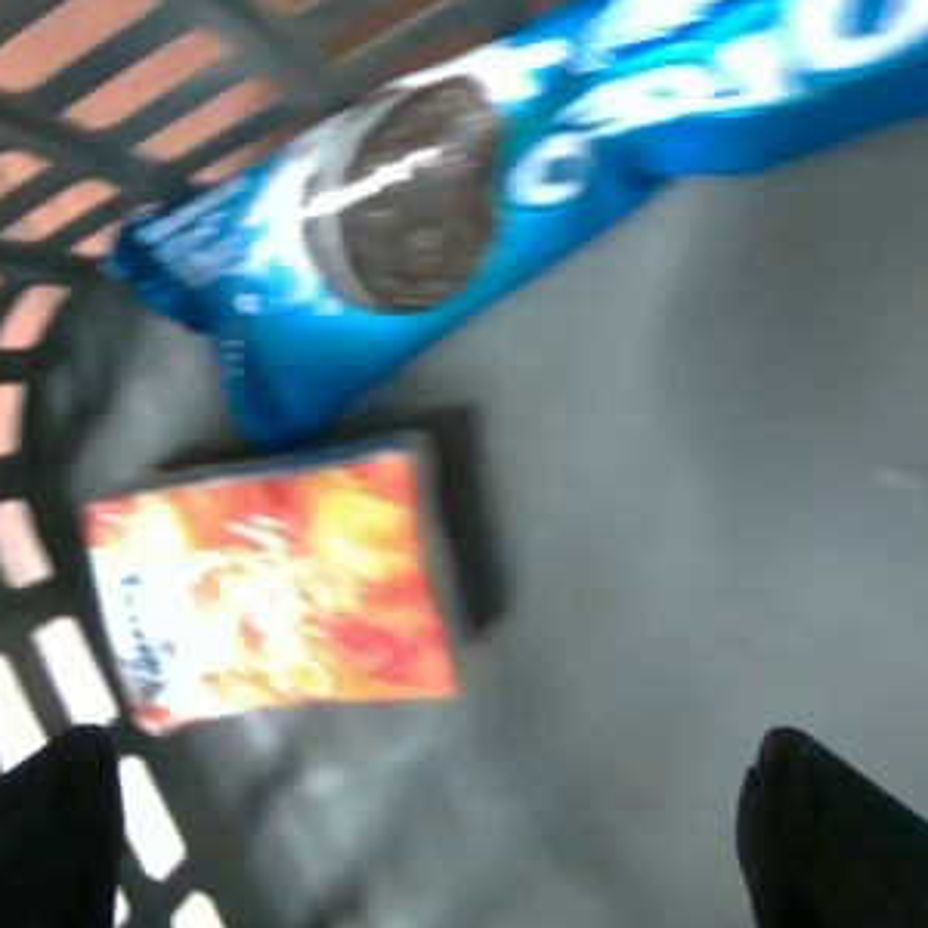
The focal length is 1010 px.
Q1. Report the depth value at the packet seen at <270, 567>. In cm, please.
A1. 20.5

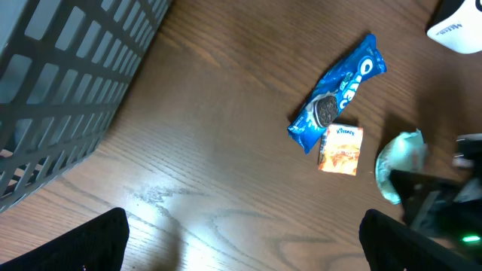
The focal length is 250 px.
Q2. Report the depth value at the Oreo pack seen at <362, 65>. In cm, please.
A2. 33.8

